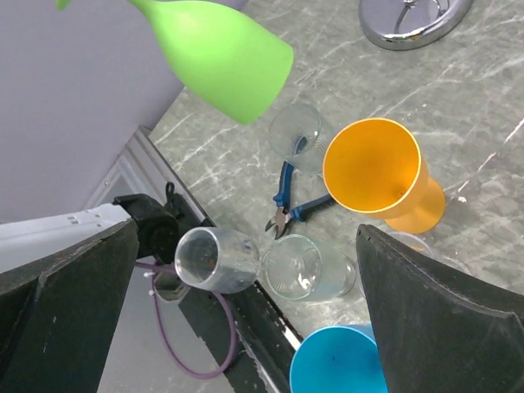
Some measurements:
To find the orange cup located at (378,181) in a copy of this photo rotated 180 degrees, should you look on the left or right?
Left.

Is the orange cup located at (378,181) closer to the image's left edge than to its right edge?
No.

